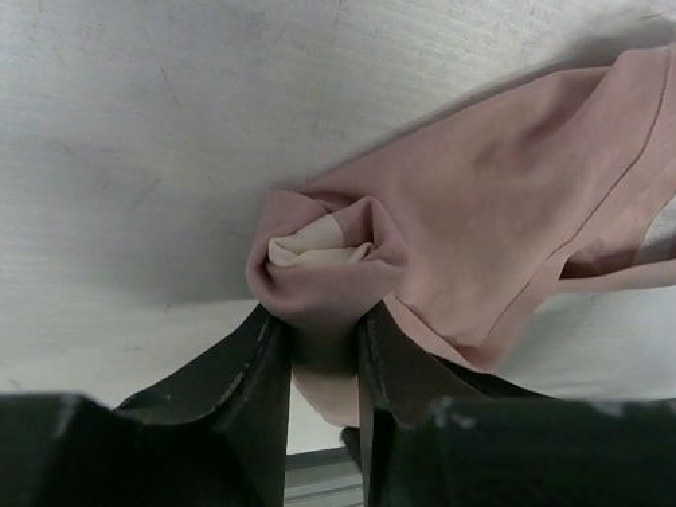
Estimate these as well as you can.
Q1. Determine the distance from point column 49, row 49 to the pink underwear @ column 484, row 202.
A1. 4.1 inches

Q2. Between point column 229, row 38 and the pink underwear @ column 484, row 202, how much farther out is the latter?
A2. 1.8 inches

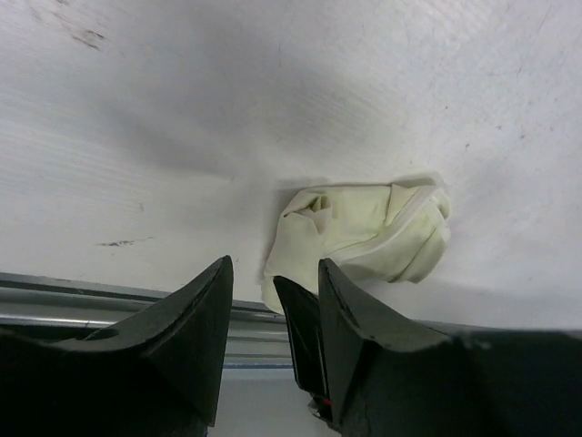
Q3. Determine the distance from the pale yellow-green underwear @ column 364, row 232 to point column 153, row 161.
A3. 5.3 inches

Q4. Between point column 28, row 75 and point column 311, row 95, how much farther out is the latter?
A4. 1.4 inches

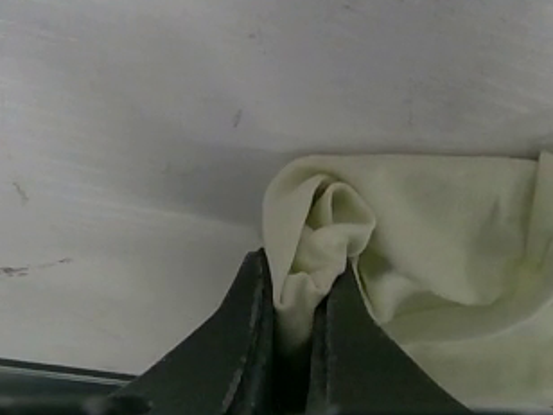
Q5. Determine the distance from the pale yellow-green underwear @ column 516, row 266 to point column 160, row 354.
A5. 3.8 inches

